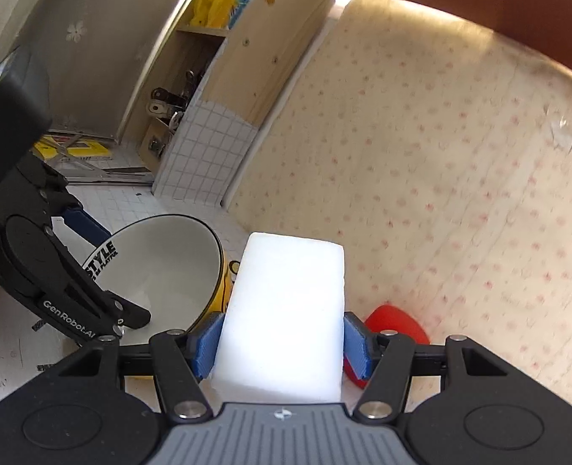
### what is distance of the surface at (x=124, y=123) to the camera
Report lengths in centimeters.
54 cm

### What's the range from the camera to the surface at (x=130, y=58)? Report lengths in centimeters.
46 cm

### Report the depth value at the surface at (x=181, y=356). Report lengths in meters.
0.08 m

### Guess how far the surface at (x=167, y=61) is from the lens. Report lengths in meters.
0.51 m

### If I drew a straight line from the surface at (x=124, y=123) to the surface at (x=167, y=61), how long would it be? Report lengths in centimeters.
15 cm

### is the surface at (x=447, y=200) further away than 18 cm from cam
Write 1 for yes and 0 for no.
1

